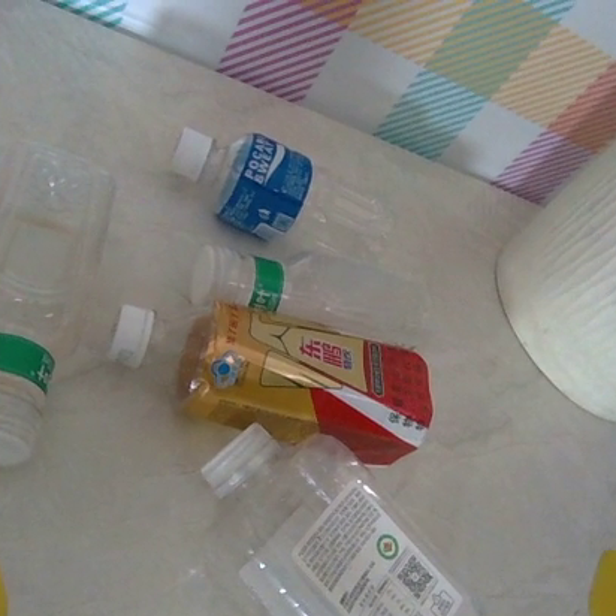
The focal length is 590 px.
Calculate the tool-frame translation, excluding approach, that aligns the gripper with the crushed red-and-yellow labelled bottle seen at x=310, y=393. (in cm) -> Move the gripper 0.9 centimeters right and 7.9 centimeters down.
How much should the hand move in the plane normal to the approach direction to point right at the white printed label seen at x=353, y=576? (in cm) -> The sideways and vertical offset from the gripper's axis to the white printed label seen at x=353, y=576 is 2.9 centimeters right and 14.2 centimeters down.
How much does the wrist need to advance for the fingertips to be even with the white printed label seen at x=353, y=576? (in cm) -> Close to 13.8 centimeters.
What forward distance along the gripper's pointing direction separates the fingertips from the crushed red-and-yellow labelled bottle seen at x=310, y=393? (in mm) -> 202 millimeters or so.
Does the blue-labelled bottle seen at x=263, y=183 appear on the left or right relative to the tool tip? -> I'm going with left.
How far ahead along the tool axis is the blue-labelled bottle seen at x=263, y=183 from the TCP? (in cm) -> Roughly 32.7 centimeters.
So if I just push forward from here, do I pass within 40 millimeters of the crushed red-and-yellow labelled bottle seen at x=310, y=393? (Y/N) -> N
